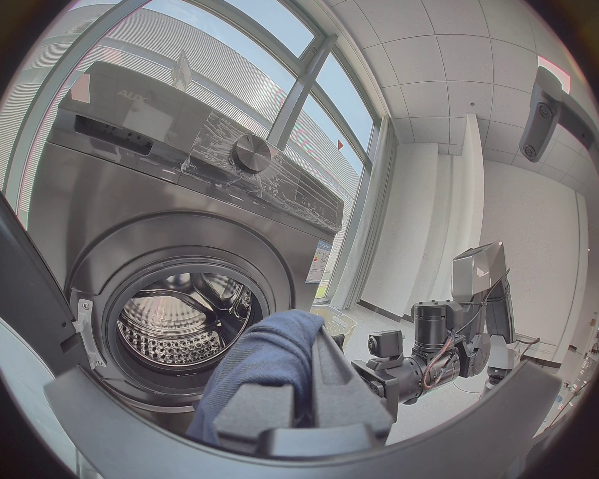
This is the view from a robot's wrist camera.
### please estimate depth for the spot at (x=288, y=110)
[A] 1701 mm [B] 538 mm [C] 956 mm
C

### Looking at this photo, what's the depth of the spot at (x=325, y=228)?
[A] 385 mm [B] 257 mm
A

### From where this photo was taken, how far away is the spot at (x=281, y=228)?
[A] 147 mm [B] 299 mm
B

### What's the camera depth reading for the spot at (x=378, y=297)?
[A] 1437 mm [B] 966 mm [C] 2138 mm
C

